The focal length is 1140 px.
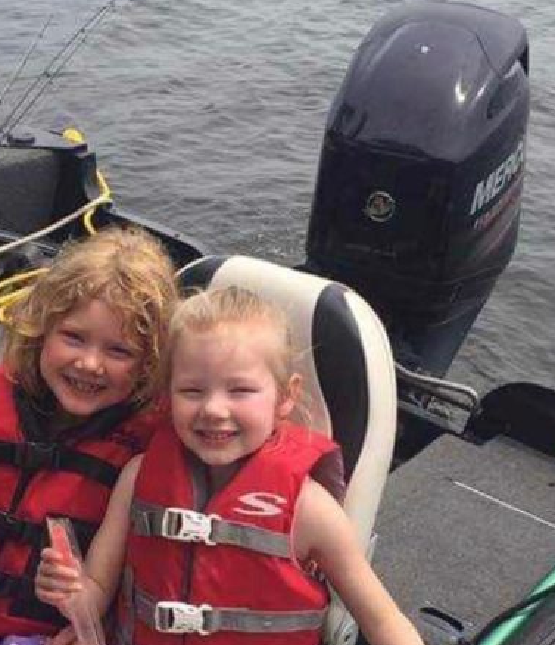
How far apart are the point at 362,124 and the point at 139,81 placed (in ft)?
20.4

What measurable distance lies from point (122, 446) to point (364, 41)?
169 cm

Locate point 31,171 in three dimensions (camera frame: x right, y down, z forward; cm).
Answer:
(-80, -49, 379)

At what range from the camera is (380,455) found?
2074mm

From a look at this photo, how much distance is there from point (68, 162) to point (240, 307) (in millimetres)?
2107

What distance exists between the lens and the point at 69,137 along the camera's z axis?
392 cm

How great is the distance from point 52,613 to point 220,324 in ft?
2.03

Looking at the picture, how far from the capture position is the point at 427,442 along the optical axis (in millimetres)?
3269

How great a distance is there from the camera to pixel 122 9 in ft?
34.1

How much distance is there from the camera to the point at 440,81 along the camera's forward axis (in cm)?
315

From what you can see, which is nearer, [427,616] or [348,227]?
[427,616]

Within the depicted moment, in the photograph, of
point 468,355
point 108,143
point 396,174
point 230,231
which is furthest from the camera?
point 108,143

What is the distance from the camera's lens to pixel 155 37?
9844mm

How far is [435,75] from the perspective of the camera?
315 centimetres

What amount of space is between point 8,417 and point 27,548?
244 millimetres

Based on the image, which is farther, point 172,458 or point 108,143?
point 108,143

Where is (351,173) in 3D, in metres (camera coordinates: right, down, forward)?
(0.20, -0.40, 3.15)

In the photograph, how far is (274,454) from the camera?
1.91 metres

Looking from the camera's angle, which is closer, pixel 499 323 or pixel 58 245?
pixel 58 245

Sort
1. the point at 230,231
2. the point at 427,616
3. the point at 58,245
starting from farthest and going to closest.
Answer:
the point at 230,231, the point at 58,245, the point at 427,616

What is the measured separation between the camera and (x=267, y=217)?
22.6ft

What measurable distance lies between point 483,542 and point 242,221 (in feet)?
14.3

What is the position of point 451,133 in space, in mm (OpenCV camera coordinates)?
(462, -499, 3101)
